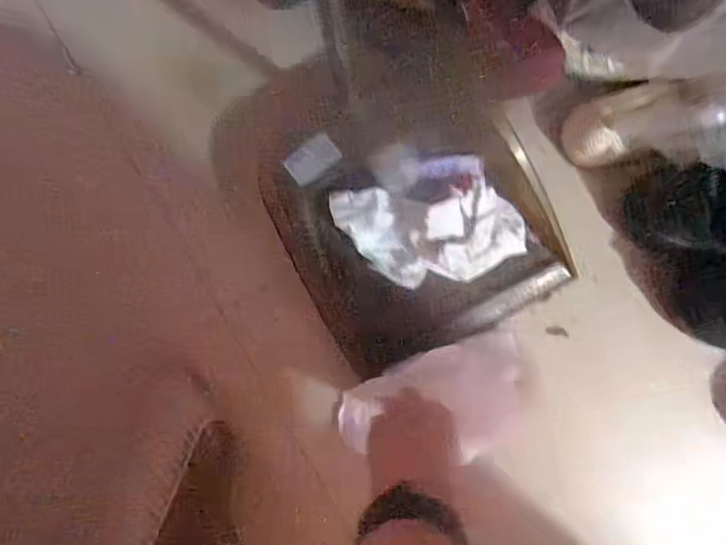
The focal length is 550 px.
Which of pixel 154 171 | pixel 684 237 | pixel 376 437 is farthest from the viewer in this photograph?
pixel 154 171

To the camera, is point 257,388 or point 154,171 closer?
point 257,388

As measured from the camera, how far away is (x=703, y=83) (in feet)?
1.605

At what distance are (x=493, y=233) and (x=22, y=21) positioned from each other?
58.1 cm

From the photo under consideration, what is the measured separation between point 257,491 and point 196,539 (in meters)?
0.074

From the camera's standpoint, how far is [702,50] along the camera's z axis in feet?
1.570

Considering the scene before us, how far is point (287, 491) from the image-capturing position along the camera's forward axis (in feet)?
1.852

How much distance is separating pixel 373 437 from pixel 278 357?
0.158m

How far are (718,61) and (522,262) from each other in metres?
0.241

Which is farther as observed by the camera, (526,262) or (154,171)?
(154,171)

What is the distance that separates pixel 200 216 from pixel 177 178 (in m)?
0.057

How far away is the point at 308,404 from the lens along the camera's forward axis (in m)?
0.596

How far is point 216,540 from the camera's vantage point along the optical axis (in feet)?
1.648

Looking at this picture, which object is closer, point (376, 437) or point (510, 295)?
point (376, 437)

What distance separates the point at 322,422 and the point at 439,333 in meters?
0.159

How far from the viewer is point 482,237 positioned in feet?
1.857

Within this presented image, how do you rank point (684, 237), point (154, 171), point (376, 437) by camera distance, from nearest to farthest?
point (376, 437), point (684, 237), point (154, 171)

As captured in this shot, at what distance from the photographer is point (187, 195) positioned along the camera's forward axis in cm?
63.8

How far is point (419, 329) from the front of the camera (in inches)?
22.77

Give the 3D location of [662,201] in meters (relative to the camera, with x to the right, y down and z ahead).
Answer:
(0.302, -0.072, 0.558)

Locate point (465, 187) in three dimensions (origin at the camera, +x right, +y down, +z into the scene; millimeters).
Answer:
(105, -87, 563)

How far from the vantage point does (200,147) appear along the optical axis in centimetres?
67.7

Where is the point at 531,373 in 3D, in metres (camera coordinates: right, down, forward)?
(0.175, 0.106, 0.576)
